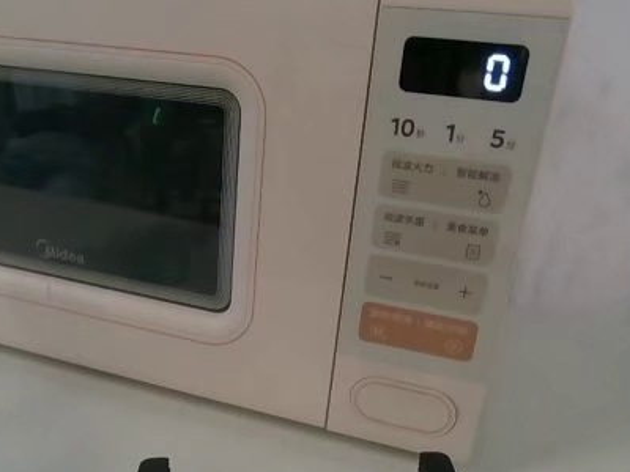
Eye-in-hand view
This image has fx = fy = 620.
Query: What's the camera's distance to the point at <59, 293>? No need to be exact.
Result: 37 centimetres.
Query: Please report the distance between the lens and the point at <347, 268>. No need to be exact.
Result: 32 centimetres.
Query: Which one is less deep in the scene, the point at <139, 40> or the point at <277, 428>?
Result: The point at <139, 40>.
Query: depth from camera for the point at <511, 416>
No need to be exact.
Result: 41 centimetres.
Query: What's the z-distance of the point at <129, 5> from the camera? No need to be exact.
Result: 30 centimetres.
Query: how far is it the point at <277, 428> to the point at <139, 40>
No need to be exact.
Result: 23 centimetres.
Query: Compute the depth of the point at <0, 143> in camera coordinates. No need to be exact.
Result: 35 centimetres.
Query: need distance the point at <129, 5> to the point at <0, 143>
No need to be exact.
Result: 12 centimetres.
